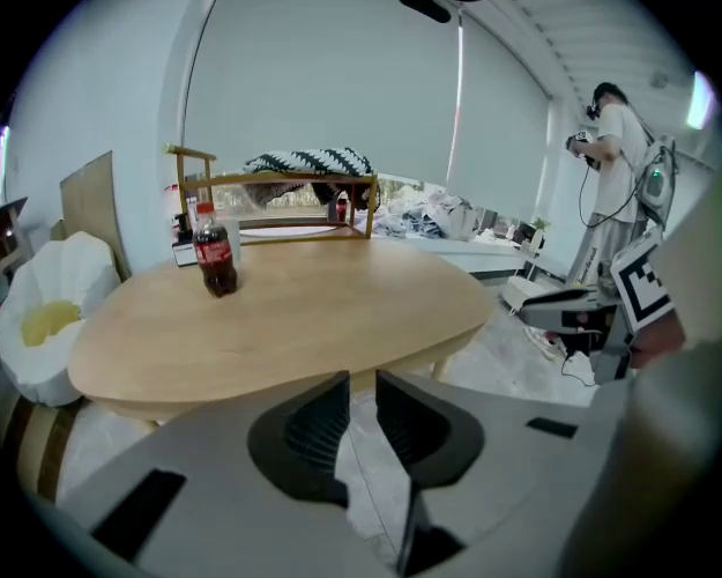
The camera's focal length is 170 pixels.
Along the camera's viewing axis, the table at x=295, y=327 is 23 cm out.
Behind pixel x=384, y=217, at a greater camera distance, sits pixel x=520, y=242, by 63 cm.
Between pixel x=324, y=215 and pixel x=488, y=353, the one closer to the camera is pixel x=488, y=353.
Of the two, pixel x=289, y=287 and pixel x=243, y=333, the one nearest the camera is pixel x=243, y=333.
